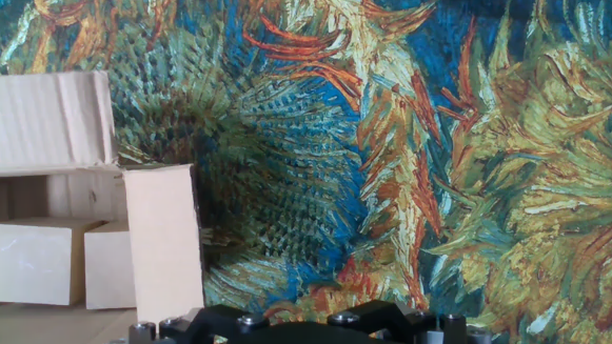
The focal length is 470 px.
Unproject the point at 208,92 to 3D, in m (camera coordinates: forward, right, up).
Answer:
(0.421, -0.086, 0.071)

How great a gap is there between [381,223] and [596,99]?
0.22 m

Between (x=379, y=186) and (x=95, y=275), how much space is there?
0.24 metres

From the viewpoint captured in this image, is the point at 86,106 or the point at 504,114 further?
the point at 504,114

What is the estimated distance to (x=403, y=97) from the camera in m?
0.42

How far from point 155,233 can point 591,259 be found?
1.255 feet

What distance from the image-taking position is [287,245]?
1.383ft

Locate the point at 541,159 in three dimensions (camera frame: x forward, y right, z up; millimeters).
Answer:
(429, 212, 11)

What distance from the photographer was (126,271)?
0.35 meters

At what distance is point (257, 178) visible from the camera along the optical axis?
1.383ft

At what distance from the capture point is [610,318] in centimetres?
43.2

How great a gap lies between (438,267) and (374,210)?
0.08 metres

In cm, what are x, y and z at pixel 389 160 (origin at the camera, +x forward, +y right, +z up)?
(42.4, 7.4, 1.0)

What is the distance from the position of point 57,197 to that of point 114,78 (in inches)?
4.51

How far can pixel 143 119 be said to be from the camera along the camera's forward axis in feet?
1.38

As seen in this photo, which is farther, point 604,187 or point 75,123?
point 604,187

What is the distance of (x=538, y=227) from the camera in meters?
0.43

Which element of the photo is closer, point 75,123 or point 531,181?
point 75,123

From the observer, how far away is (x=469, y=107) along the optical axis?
0.43 meters

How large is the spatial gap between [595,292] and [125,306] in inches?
15.87

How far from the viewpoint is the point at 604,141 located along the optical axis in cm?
43.2
